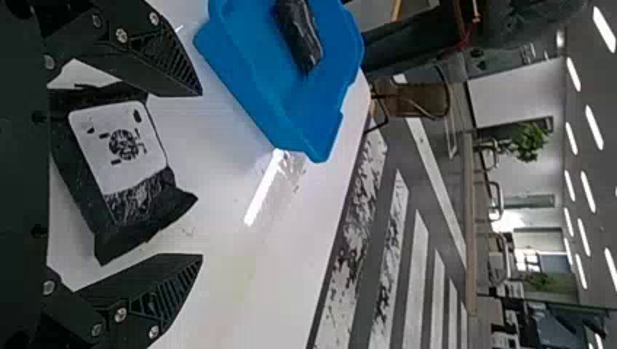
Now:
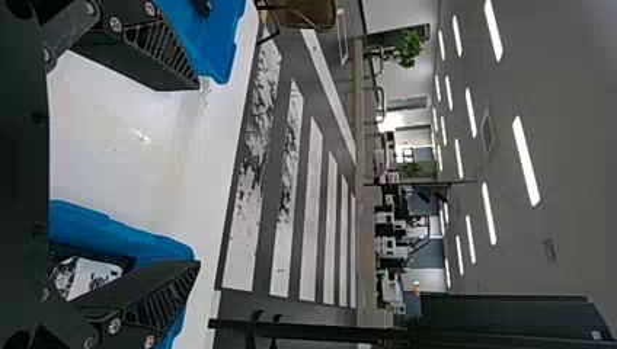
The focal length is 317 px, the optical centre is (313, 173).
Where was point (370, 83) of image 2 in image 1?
[481, 177]
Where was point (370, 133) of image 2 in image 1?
[483, 232]
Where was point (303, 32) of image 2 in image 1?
[410, 124]
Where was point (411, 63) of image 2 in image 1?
[532, 156]
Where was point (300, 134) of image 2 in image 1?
[403, 229]
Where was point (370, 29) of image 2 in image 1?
[480, 123]
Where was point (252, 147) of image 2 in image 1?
[350, 240]
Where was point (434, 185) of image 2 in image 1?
[578, 308]
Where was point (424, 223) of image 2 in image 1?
out of view
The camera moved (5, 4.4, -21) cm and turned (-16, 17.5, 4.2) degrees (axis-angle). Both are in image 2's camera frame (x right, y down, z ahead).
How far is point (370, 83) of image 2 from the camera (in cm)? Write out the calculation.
Match in image 1: (481, 177)
Lens distortion: small
Without the rotation = (481, 177) rotated by (16, -17.5, -4.2) degrees = (372, 82)
Shift in x = 372 - 370 = 2 px, too small to triangulate
Estimated depth: about 1001.8 cm
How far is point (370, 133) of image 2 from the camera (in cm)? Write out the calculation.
Match in image 1: (483, 232)
Lens distortion: small
Without the rotation = (483, 232) rotated by (16, -17.5, -4.2) degrees = (372, 133)
Shift in x = 372 - 370 = 2 px, too small to triangulate
Estimated depth: about 919.3 cm
